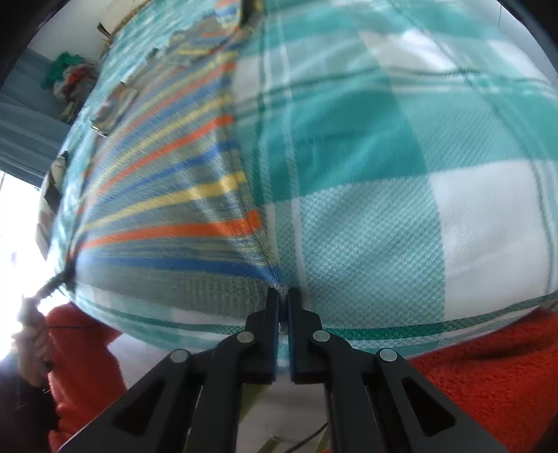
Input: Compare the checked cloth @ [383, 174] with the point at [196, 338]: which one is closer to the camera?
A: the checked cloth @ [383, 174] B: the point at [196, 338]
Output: A
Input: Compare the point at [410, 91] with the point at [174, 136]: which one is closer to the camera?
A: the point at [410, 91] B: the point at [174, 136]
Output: A
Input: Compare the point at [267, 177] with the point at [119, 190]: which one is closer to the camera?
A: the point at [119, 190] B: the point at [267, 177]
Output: B
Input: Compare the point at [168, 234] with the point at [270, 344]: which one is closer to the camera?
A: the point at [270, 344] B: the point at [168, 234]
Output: A
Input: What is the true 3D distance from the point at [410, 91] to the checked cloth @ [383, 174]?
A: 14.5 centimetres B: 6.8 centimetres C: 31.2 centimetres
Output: B
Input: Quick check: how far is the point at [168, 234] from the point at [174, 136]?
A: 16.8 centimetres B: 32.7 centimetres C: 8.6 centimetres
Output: C
